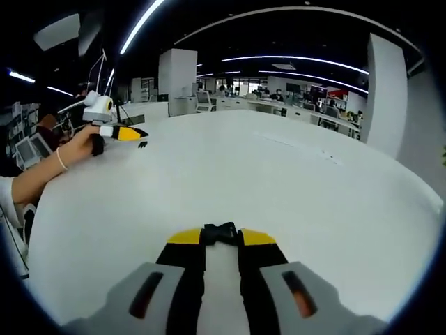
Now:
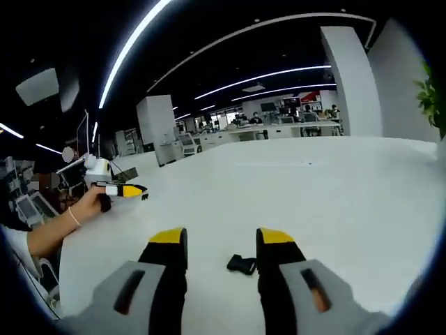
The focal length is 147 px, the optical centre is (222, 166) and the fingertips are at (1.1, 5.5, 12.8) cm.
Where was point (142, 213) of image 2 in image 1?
[134, 162]
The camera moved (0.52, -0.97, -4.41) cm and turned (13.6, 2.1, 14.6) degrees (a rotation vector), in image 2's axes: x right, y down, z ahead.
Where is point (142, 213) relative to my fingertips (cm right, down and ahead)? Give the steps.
In image 1: (134, 162)
Lens distortion: too large to triangulate
Estimated depth ≈ 27.6 cm
Right of the camera ≈ -17.7 cm
Down from the camera ≈ 10.4 cm
Offset = (right, down, depth) - fingertips = (-17.7, 10.4, 27.6) - (1.1, 5.5, 12.8) = (-18.8, 4.9, 14.8) cm
Would the fingertips close on that exact spot? no
